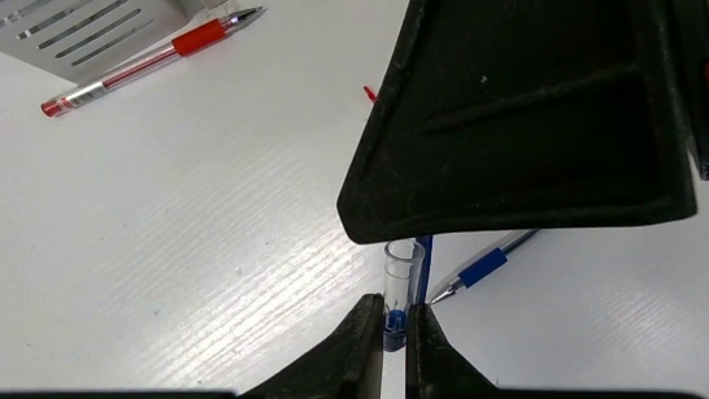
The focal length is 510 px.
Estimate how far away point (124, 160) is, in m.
0.296
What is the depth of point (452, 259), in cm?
30.4
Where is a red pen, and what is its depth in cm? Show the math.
Pixel: (214, 30)
Edge pixels: (46, 112), (262, 8)
Span in pixels = sqrt((262 - 46)**2 + (112 - 8)**2) = 240 px
Physical span ~ 13.7 cm
Distance = focal length * physical span / span in pixels = 510 * 13.7 / 240 = 29.1 cm
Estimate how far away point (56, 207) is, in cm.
29.7
